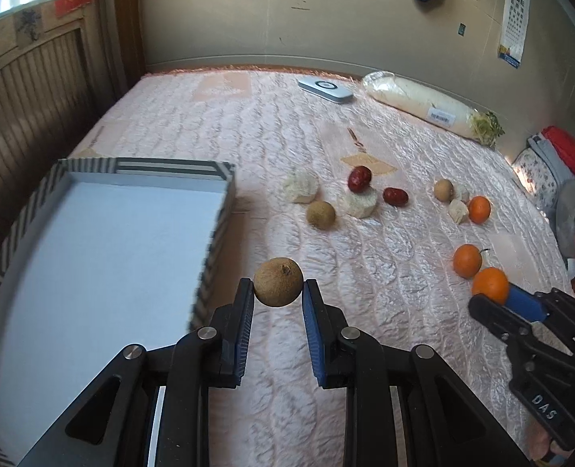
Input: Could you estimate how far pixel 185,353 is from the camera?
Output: Its depth is about 6.7cm.
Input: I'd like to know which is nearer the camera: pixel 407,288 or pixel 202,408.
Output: Closer: pixel 202,408
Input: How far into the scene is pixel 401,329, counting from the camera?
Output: Pixel 401,329 sits about 16.8cm away.
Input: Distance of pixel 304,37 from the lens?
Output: Looks like 54.9cm.
